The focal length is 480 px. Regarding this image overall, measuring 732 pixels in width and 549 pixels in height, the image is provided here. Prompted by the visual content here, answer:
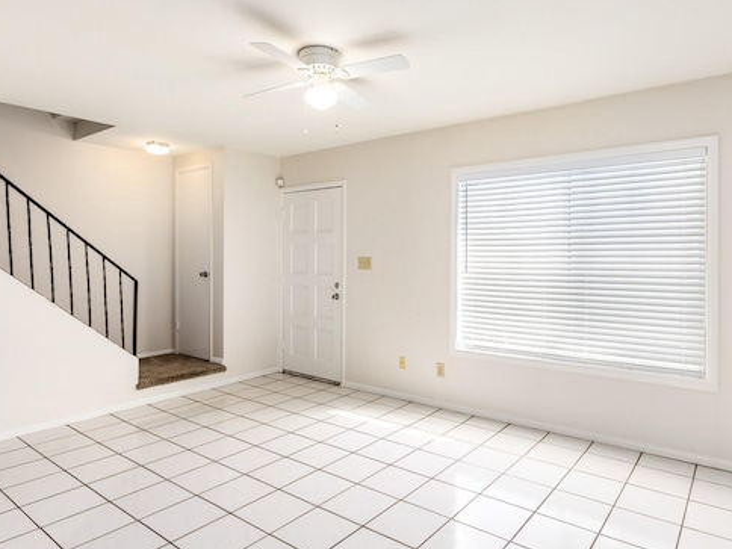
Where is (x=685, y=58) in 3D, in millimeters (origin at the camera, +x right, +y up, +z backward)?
(1899, 1283, -2719)

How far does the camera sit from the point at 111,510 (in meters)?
2.72

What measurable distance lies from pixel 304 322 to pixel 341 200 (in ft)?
4.87

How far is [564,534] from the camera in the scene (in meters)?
2.37

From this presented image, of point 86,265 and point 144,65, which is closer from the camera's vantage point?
point 144,65

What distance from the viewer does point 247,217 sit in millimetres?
5514

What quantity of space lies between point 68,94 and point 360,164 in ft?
8.19

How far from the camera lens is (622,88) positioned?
3.22m

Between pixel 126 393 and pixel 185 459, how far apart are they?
155 cm

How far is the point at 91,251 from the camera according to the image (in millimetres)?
5453

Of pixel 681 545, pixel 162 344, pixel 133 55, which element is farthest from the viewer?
pixel 162 344

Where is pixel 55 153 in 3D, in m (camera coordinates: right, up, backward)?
(-3.17, 1.24, -5.13)

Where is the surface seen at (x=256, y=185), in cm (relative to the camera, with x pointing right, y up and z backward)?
(-124, 102, -558)

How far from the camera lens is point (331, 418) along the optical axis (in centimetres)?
419

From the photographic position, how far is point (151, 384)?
4730 mm

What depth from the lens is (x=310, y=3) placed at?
227 cm

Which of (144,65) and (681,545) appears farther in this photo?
(144,65)

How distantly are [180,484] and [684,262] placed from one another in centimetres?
353

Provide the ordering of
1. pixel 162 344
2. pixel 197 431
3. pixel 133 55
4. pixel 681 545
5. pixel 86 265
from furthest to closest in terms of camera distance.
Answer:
pixel 162 344 > pixel 86 265 > pixel 197 431 > pixel 133 55 > pixel 681 545

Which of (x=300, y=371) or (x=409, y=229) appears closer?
(x=409, y=229)

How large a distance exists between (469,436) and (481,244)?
1590mm

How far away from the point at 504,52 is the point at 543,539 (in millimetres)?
2627

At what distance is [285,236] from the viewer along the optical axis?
5.78 meters
